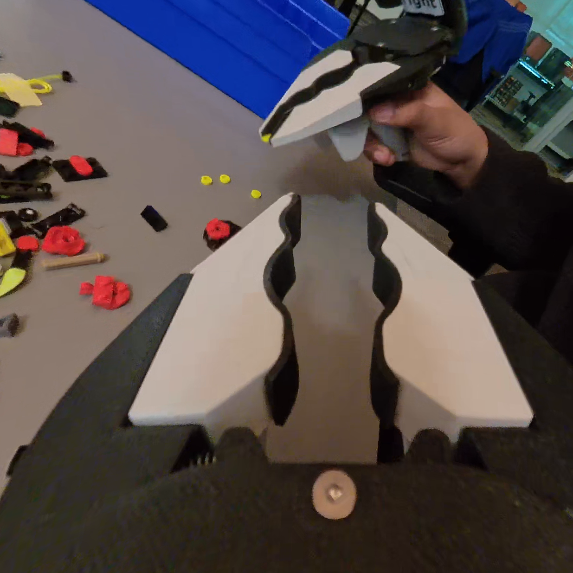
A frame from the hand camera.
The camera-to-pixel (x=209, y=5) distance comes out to 330 millimeters.
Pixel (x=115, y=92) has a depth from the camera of 312 millimeters.
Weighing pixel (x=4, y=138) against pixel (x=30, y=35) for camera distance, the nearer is pixel (x=4, y=138).
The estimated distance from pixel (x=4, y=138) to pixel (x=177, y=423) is 239 millimeters.
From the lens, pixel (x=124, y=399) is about 74 millimeters away.
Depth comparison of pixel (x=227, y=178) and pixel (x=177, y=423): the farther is pixel (x=227, y=178).
